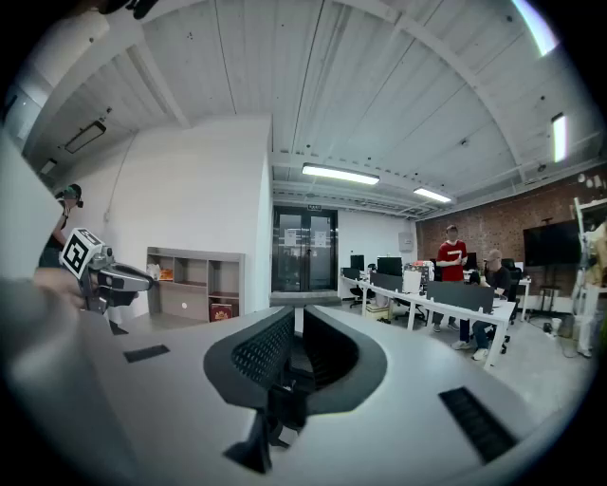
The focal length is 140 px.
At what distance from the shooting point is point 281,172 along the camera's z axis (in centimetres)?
262.2

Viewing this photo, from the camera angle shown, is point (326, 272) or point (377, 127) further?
point (326, 272)

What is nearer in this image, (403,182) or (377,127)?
(377,127)

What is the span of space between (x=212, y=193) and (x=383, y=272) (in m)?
2.741

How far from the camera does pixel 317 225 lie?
4.060 m

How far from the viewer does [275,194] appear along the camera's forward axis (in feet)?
11.476

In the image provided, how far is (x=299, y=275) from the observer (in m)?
3.837

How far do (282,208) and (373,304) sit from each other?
10.918 ft

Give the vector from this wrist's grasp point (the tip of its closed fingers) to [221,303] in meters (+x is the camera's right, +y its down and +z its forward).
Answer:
(-0.621, 0.461, 0.887)

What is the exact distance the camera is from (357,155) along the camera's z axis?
6.614ft

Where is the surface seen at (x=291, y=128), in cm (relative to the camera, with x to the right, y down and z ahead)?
(-11.8, -139.7, 156.2)

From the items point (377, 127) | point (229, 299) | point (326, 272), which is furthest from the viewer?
point (326, 272)

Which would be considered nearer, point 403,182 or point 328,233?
point 403,182

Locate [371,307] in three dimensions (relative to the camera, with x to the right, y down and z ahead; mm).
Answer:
(1431, 1398, 2582)

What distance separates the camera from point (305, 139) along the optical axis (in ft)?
5.735

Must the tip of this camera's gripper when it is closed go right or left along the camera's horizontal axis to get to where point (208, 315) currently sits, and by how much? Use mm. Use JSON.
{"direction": "left", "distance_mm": 699}

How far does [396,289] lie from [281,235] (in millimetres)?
2975

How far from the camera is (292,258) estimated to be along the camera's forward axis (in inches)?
152.30

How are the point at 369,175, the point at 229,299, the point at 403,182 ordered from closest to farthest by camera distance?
the point at 229,299 < the point at 369,175 < the point at 403,182

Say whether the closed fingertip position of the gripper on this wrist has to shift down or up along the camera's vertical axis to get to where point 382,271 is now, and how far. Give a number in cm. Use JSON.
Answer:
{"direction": "down", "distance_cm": 53.3}

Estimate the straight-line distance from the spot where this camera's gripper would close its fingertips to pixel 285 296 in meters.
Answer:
3.864

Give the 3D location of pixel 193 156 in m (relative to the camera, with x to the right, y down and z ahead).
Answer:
(-1.071, -0.824, 1.122)

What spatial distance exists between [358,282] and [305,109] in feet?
10.145

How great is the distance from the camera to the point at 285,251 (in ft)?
12.699

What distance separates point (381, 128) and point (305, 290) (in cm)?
382.2

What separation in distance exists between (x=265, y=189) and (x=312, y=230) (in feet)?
8.659

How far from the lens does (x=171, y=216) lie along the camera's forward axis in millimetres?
1038
